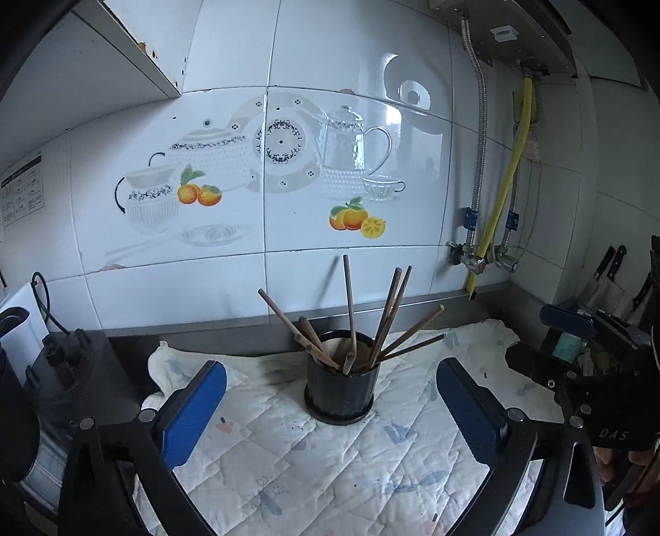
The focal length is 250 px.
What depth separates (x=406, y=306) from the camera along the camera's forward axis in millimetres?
474

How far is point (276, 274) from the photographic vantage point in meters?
0.394

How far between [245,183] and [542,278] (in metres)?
0.717

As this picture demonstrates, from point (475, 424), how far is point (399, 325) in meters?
0.427

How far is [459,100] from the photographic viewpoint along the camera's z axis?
1.140ft

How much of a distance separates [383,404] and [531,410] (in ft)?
1.010

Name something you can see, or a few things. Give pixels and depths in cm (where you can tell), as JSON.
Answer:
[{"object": "dark ribbed holder", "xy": [342, 390], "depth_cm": 31.9}, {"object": "knife rack", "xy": [611, 289]}, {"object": "white quilted cloth", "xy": [309, 466], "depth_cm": 28.0}, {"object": "white appliance", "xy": [21, 330]}]

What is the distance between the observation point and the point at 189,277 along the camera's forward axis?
34.8 cm

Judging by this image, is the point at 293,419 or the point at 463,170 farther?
the point at 463,170

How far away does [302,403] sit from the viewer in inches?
15.07

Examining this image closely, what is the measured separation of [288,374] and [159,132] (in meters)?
0.443

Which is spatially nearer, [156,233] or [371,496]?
[371,496]

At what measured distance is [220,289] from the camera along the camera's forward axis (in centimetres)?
37.3

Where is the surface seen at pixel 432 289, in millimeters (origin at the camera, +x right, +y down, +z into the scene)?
(219, 6, 517)

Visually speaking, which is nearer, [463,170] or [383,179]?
[383,179]

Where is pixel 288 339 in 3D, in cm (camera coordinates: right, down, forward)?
(-7.0, 8.8, 41.8)

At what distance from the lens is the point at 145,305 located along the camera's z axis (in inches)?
13.29

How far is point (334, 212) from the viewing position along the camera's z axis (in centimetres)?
38.0
